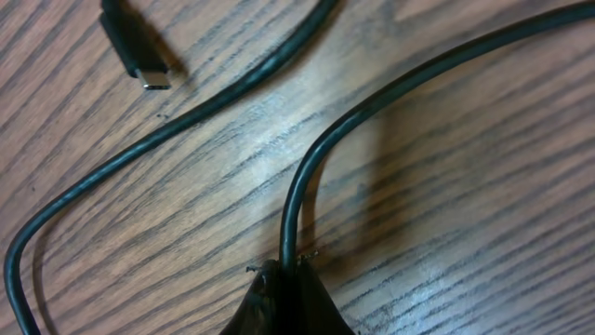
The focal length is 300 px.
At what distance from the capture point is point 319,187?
0.330ft

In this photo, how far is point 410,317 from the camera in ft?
0.332

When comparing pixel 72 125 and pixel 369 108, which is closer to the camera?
pixel 369 108

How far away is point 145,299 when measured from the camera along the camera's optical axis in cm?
11.9

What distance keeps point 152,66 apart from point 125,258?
0.074 metres

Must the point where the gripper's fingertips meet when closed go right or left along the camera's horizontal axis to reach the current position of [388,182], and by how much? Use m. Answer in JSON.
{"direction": "right", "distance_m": 0.030}

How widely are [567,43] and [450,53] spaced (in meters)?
0.031

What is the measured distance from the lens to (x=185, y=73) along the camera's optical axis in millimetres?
103

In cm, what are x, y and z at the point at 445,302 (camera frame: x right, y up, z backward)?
(5.0, -4.5, -9.9)

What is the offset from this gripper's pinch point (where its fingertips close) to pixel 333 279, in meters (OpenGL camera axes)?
(0.014, -0.004, -0.009)

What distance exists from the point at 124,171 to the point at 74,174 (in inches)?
0.87

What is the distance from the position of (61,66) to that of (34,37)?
0.015 m

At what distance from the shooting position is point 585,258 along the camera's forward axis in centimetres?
8.9

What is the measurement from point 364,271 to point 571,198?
65 mm

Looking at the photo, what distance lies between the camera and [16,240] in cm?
12.0

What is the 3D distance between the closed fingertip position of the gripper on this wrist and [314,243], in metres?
0.014

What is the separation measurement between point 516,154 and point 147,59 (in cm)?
11.9

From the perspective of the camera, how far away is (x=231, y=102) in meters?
0.102

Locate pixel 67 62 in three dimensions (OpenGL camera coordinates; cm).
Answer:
(-8.4, 3.8, -11.0)

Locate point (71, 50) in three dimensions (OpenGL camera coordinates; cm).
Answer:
(-8.2, 4.2, -10.9)

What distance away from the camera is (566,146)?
0.086 m

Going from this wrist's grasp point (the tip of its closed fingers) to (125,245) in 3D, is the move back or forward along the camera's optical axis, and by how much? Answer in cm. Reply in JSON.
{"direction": "forward", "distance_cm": 2.2}

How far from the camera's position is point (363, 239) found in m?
0.100
